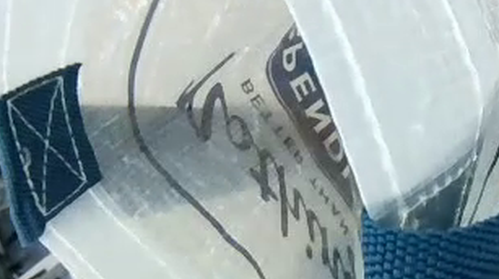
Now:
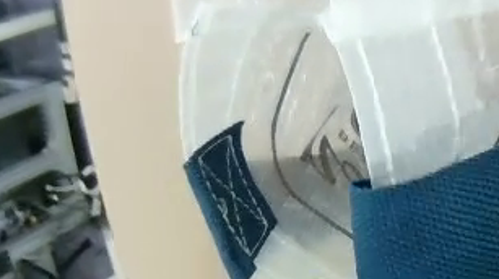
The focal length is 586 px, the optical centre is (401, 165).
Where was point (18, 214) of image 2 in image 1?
out of view
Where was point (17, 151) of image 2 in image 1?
out of view
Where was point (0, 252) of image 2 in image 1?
out of view
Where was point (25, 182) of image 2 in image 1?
out of view
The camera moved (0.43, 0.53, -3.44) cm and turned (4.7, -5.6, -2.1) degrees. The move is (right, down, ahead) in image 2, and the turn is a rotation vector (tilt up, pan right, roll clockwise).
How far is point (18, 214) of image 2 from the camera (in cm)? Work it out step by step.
In image 1: out of view, so can't triangulate
Estimated depth ≈ 221.7 cm
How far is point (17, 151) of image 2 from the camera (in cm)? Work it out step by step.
In image 1: out of view, so can't triangulate
Estimated depth ≈ 214.6 cm
